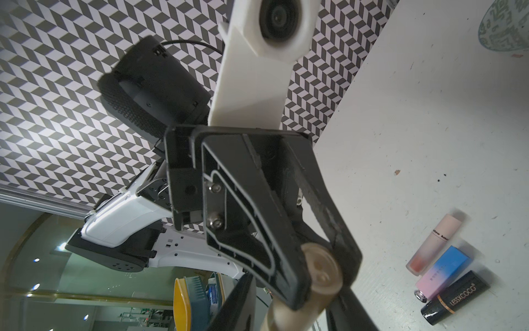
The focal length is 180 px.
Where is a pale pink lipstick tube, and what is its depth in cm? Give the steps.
Position in the image: (449, 224)
Endpoints: (411, 272), (454, 217)
Size in pixels = sqrt((454 - 411)^2 + (272 - 217)^2) = 70 px
Physical size ≈ 9.1 cm
Depth = focal length * physical size / size in pixels = 180 * 9.1 / 70 = 23.4 cm
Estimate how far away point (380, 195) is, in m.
0.35
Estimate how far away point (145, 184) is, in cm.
23.4
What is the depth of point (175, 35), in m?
0.45
